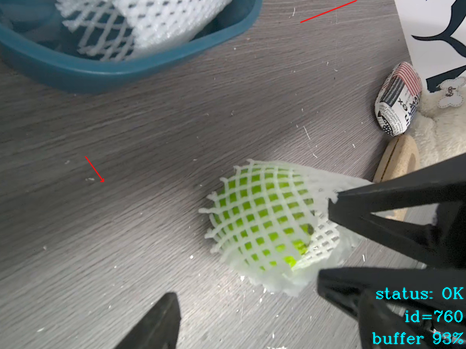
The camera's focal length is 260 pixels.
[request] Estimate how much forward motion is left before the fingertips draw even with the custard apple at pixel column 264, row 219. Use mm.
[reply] 58 mm
